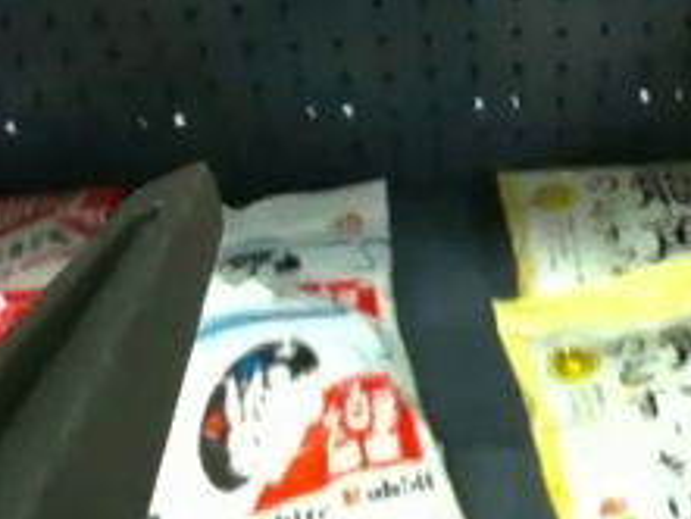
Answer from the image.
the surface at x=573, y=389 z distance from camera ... 471mm.
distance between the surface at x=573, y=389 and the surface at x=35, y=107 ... 315mm.
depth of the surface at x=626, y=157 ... 578mm.
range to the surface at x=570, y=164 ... 583mm.
